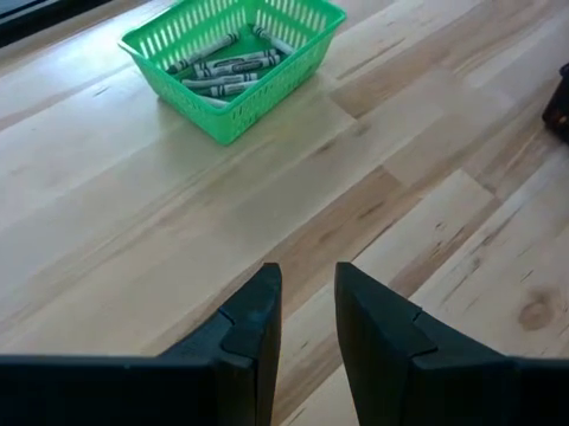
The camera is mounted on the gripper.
- how much further forward from the fingertips to the grey crayon @ 185,63
Answer in millimeters. No need to be exact.
- Roughly 273 mm
- Relative to the hand, does the grey crayon @ 185,63 fall on the left or right?
- Left
